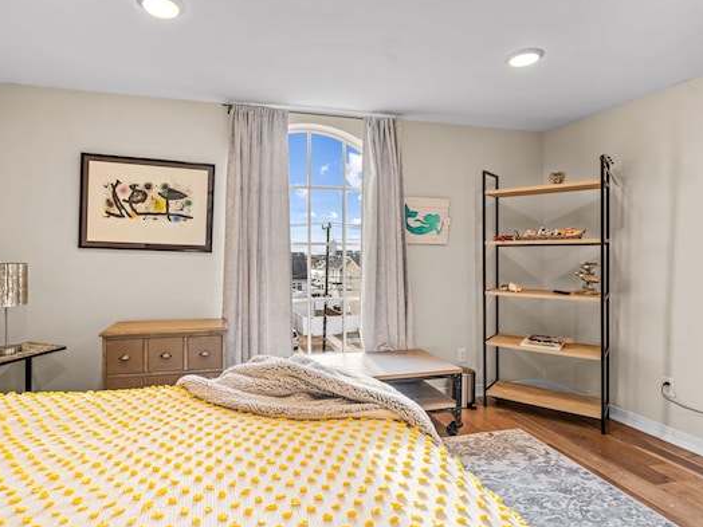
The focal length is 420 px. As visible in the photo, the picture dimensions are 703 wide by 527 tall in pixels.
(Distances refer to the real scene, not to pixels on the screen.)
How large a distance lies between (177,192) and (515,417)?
310 cm

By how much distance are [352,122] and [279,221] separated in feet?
3.45

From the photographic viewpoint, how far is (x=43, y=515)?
91 cm

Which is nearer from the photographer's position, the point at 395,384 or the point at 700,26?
the point at 700,26

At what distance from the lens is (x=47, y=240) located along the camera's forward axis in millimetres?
2711

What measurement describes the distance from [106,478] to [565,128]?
4116mm

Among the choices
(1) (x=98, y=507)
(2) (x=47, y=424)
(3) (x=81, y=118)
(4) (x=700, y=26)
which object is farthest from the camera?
(3) (x=81, y=118)

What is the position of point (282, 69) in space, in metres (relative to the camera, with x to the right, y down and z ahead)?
(-0.43, -1.19, 2.50)

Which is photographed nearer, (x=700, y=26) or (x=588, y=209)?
(x=700, y=26)

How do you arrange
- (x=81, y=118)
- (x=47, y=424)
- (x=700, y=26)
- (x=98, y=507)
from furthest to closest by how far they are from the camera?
(x=81, y=118), (x=700, y=26), (x=47, y=424), (x=98, y=507)

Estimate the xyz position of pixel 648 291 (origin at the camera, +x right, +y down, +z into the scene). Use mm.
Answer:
(2114, 199, 3150)

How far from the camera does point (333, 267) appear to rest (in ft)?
11.6

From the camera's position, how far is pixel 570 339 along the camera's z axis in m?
3.74

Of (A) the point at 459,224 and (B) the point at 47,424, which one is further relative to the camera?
(A) the point at 459,224

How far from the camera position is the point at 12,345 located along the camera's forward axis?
8.23ft

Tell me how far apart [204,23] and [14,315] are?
228 centimetres

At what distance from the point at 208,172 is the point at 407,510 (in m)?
2.68

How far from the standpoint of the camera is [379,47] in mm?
2271

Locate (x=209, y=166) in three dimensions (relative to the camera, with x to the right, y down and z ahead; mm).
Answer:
(-1066, -725, 3039)

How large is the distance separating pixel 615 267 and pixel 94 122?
4009 mm

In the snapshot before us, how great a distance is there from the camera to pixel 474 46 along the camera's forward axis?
2.28 metres

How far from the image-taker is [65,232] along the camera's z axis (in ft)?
9.01

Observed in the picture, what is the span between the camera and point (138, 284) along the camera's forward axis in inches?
114
